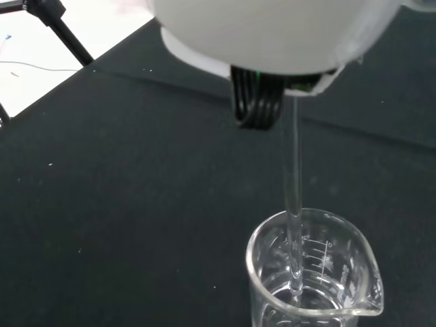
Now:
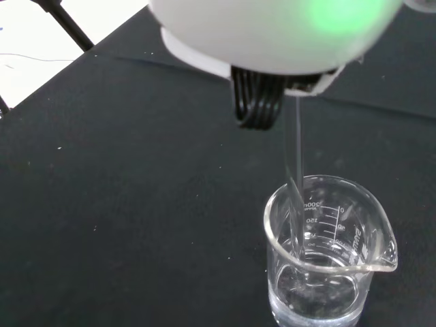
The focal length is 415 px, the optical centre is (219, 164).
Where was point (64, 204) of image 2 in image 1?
[50, 223]
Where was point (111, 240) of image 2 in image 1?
[95, 263]
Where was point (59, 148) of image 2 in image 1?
[50, 164]
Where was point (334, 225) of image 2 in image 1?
[322, 259]
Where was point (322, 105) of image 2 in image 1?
[318, 130]
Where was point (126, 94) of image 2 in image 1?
[122, 111]
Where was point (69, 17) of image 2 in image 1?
[70, 32]
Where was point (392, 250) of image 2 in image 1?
[377, 291]
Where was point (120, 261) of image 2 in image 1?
[103, 286]
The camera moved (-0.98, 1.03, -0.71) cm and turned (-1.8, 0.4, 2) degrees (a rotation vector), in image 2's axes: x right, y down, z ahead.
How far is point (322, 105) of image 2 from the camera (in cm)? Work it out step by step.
In image 1: (318, 130)
Lens distortion: small
Corrected for the turn = (318, 130) rotated by (1.8, -0.4, -2) degrees = (314, 114)
Disparity in y = 114 - 105 = 9 px, too small to triangulate
Depth: about 45.6 cm
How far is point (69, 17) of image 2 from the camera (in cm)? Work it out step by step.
In image 1: (70, 32)
Lens distortion: small
Corrected for the turn = (70, 32) rotated by (1.8, -0.4, -2) degrees = (60, 23)
Disparity in x = 60 - 69 = -9 px, too small to triangulate
Depth: about 58.8 cm
